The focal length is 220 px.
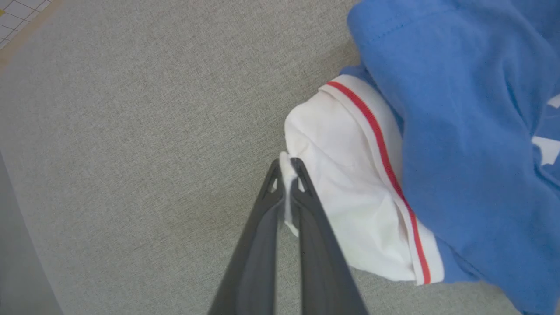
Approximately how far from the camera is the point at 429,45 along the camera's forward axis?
0.110 m

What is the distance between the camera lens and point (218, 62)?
154 mm

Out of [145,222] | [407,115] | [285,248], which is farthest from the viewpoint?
[145,222]

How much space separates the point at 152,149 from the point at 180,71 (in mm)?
64

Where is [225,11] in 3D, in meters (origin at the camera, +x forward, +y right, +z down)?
(0.153, -0.038, -0.100)

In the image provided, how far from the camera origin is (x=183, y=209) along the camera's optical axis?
0.163m

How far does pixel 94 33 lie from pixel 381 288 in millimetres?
309

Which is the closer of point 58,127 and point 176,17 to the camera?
point 176,17

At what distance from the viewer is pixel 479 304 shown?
0.472 ft

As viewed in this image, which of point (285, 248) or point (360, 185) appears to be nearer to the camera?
point (360, 185)

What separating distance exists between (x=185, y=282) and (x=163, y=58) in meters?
0.178

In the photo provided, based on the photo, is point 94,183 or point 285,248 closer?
point 285,248

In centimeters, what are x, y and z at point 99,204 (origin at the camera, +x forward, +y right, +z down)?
(17.8, -15.4, 4.8)

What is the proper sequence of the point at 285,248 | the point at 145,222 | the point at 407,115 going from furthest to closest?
the point at 145,222 → the point at 285,248 → the point at 407,115

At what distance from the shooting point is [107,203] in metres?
0.177

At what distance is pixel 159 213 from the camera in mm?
167

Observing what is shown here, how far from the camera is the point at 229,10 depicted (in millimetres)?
152

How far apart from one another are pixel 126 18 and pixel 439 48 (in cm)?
22.6

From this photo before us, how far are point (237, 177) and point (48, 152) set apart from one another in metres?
0.190

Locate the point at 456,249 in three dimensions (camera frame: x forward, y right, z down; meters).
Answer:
(0.126, 0.110, 0.062)

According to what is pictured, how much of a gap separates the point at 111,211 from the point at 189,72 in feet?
0.441

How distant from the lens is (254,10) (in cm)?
14.9

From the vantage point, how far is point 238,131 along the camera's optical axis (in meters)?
0.153
